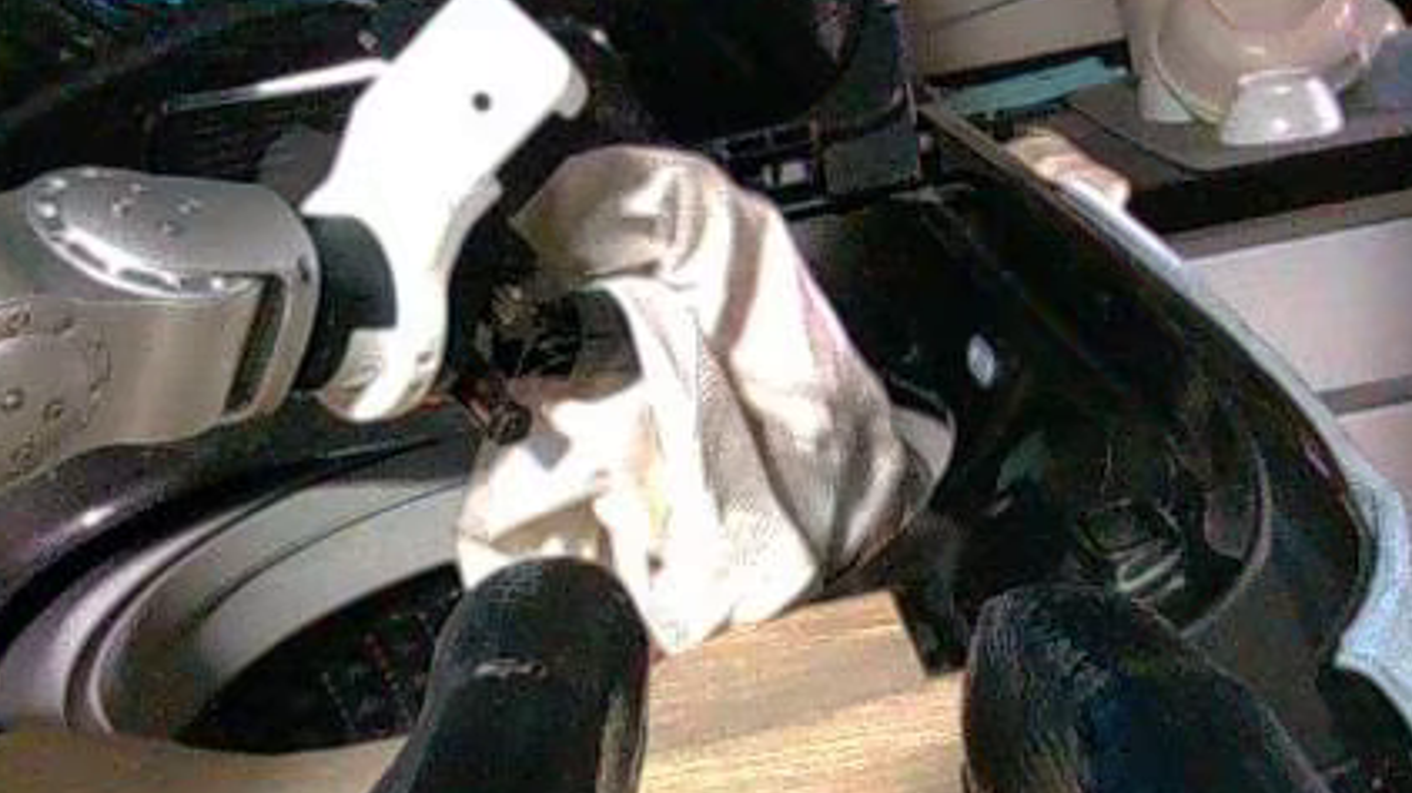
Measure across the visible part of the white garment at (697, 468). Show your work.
Actual span ≈ 15.1 cm
Endpoints: (663, 646), (751, 196)
Span in the image = √((751 - 663)² + (646 - 196)²) = 459 px
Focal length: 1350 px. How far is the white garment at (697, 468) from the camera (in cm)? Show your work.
Distance = focal length · actual span / span in the image = 1350 · 15.1 / 459 = 44.4 cm
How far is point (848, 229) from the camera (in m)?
0.64
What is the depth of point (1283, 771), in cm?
7.0
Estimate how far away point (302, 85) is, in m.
0.66
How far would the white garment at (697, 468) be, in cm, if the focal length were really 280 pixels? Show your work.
Distance = focal length · actual span / span in the image = 280 · 15.1 / 459 = 9.2 cm
